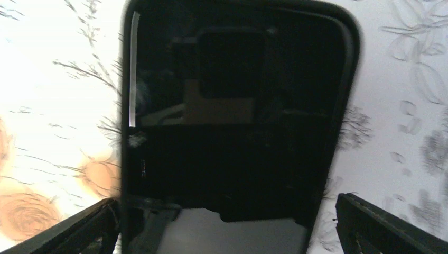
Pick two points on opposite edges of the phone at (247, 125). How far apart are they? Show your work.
Real size ≈ 8.6 cm
Edge pixels: (122, 124), (340, 126)
Size in pixels = √((340 - 122)² + (126 - 124)²) = 218 px
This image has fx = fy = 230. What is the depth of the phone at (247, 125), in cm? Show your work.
Depth = focal length · real size / size in pixels = 230 · 8.6 / 218 = 9.1 cm
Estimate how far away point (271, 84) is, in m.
0.085
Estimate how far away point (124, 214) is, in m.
0.097
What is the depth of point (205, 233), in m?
0.102
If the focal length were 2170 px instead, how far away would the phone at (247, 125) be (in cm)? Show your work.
Depth = focal length · real size / size in pixels = 2170 · 8.6 / 218 = 85.6 cm
